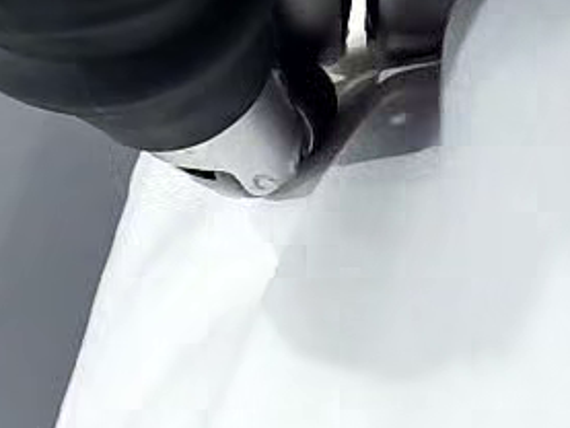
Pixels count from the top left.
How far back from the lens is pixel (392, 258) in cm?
approx. 8.2cm
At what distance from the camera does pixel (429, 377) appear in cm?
approx. 7.0cm
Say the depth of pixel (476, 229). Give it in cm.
approx. 6.9cm
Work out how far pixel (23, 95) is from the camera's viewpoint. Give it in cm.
approx. 6.5cm
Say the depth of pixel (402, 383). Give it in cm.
approx. 7.3cm
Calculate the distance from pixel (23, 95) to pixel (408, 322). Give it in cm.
approx. 5.0cm
